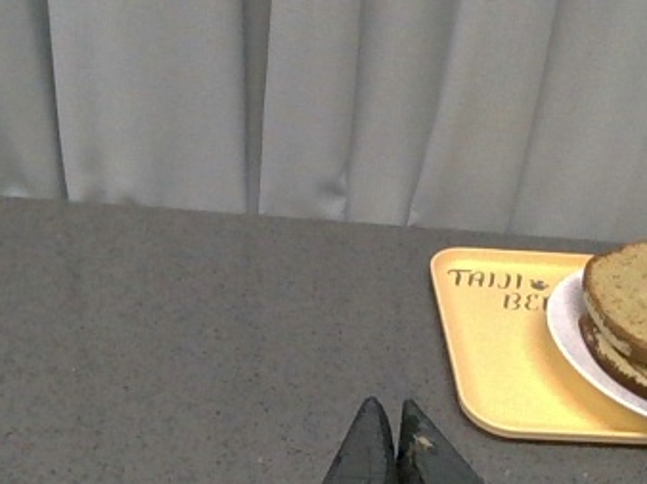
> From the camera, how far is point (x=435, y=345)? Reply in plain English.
Somewhere near 22.8 inches.
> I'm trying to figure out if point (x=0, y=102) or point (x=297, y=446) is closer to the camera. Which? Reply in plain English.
point (x=297, y=446)
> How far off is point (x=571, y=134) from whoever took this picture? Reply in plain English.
Roughly 27.1 inches from the viewpoint.
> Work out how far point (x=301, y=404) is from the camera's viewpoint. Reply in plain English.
Looks like 20.1 inches.
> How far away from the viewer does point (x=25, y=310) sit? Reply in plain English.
Looks like 23.0 inches.
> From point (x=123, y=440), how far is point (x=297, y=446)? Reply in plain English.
Roughly 4.3 inches in a straight line.
